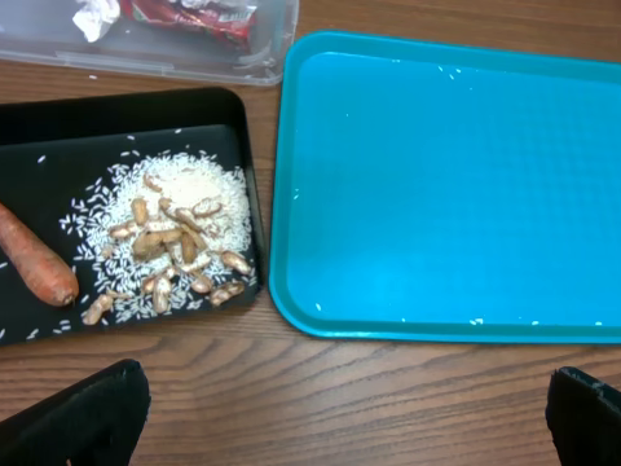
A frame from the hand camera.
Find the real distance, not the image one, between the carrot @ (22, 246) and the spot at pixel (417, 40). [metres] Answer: I'd say 0.394m.
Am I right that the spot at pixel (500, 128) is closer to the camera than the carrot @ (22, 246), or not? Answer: No
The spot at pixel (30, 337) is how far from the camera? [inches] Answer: Its depth is about 12.6in.
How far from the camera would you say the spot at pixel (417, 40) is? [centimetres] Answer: 42.6cm or so.
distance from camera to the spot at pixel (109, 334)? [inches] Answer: 12.9in.
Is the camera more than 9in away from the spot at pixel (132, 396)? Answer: No
